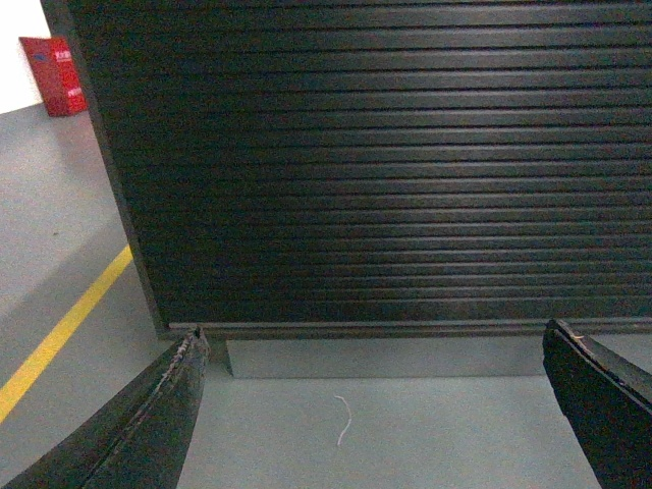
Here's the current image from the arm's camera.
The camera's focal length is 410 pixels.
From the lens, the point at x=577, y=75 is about forty-eight centimetres away.
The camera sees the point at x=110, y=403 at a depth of eight centimetres.
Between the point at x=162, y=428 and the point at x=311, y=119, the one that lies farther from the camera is the point at x=311, y=119.
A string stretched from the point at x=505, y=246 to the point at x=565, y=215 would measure nine centimetres.
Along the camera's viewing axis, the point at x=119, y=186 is fifty-five centimetres out.
